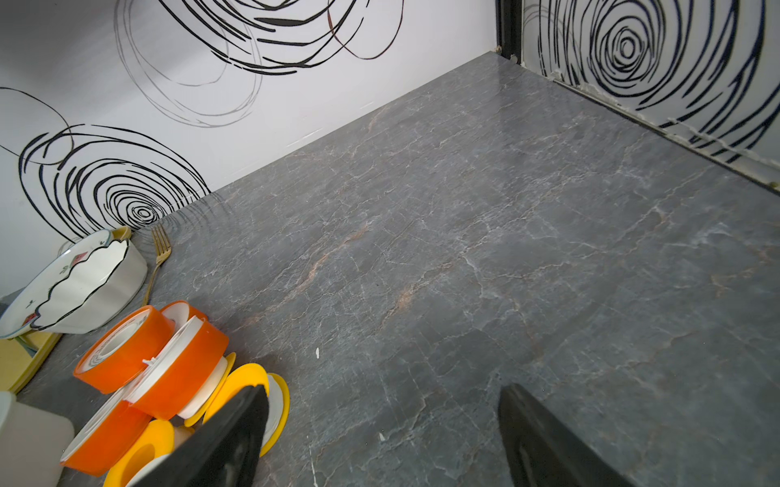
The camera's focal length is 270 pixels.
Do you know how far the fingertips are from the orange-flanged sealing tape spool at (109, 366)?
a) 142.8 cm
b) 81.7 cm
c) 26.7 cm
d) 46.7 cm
c

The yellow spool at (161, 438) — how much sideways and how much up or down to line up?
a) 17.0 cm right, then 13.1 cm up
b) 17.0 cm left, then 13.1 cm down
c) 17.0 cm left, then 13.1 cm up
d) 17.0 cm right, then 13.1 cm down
b

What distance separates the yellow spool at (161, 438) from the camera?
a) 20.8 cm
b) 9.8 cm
a

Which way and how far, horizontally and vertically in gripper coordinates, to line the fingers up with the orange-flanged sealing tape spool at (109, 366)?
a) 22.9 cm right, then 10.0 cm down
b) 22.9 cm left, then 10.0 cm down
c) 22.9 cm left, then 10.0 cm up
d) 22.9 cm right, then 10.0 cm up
b

